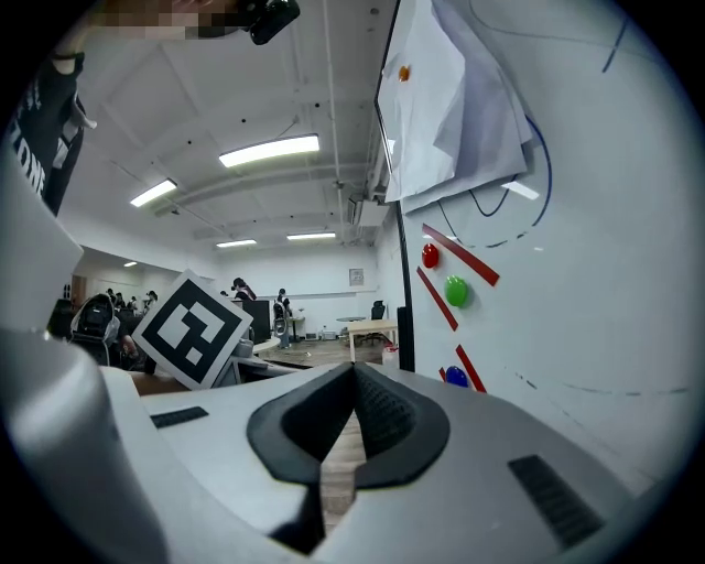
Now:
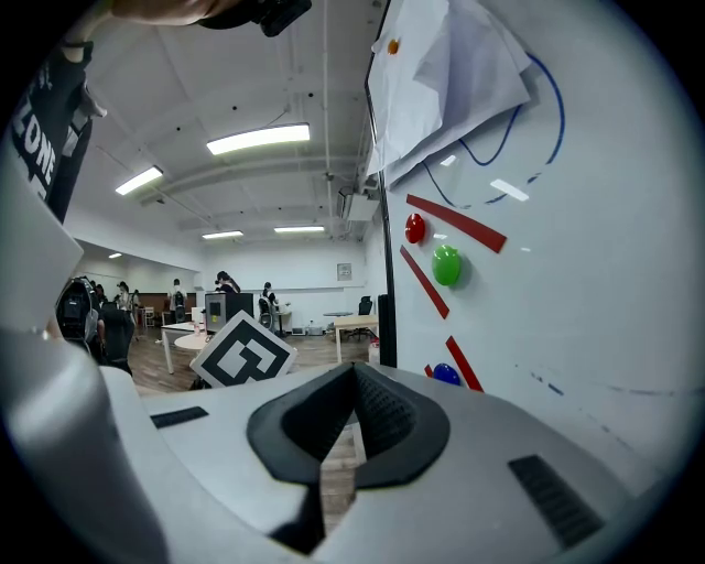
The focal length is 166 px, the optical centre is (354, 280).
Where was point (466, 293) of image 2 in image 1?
[470, 313]
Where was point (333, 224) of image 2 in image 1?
[344, 230]
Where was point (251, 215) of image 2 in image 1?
[264, 223]
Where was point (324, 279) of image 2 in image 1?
[336, 284]
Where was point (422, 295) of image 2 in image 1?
[435, 310]
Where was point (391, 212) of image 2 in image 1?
[408, 236]
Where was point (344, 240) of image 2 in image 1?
[355, 246]
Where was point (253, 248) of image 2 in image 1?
[267, 255]
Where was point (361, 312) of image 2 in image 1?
[374, 316]
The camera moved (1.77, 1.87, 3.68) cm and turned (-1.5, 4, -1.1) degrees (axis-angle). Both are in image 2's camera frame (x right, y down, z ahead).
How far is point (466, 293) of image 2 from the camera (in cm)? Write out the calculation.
In image 1: (470, 313)
Lens distortion: too large to triangulate
Estimated depth ≈ 10.0 cm
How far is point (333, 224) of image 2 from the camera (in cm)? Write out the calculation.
In image 1: (344, 230)
Lens distortion: small
Without the rotation = (344, 230) rotated by (1.5, -4, 1.1) degrees = (333, 225)
Parallax in y = 225 - 224 = 1 px, too small to triangulate
Estimated depth ≈ 420.4 cm
